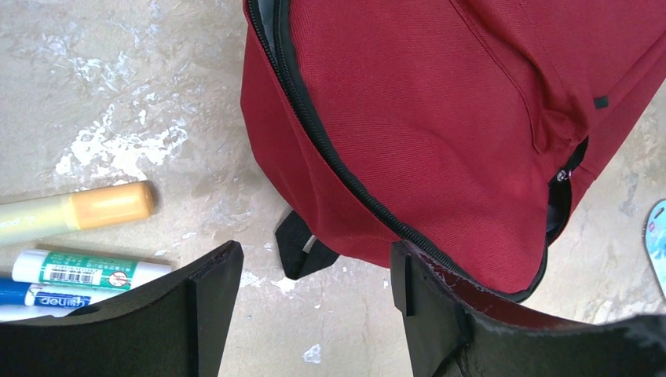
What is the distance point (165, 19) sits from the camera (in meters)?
0.220

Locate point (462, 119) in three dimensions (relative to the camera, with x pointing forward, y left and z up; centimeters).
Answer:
(25.3, -9.3, 5.4)

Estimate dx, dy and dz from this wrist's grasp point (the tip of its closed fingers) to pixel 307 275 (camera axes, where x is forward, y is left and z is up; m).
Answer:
(0.124, 0.017, -0.042)

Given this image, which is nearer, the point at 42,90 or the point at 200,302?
the point at 200,302

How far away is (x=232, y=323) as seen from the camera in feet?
0.836

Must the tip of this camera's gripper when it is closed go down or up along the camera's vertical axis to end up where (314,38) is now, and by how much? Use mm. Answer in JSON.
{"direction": "up", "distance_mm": 101}

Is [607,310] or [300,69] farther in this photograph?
[607,310]

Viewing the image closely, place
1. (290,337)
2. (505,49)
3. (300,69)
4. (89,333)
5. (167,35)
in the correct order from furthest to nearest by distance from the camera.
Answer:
1. (290,337)
2. (505,49)
3. (167,35)
4. (300,69)
5. (89,333)

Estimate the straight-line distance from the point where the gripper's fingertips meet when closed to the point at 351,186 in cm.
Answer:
3.4

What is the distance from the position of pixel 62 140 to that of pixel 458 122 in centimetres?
26.6

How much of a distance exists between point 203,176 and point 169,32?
0.320 ft

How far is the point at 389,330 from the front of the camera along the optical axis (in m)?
0.306

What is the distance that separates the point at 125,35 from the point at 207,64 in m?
0.051

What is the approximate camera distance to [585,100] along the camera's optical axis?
10.50 inches

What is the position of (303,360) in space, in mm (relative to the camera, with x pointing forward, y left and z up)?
(278, 29, -139)

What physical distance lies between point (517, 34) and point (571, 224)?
251 millimetres

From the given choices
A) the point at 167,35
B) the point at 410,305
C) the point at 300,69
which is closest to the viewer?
the point at 410,305

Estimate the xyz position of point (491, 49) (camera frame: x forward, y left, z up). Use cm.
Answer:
(24.9, -11.4, 10.6)

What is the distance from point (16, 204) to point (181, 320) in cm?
18.2

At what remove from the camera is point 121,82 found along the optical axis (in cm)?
21.5

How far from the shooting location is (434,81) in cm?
24.1

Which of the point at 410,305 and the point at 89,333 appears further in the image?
the point at 410,305

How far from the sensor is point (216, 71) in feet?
0.769

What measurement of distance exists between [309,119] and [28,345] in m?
0.126

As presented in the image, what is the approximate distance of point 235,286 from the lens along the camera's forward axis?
0.136 meters

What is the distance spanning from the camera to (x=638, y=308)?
1.447 ft

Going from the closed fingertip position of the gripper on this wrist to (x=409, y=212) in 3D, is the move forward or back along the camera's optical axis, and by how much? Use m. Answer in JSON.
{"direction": "forward", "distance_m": 0.037}
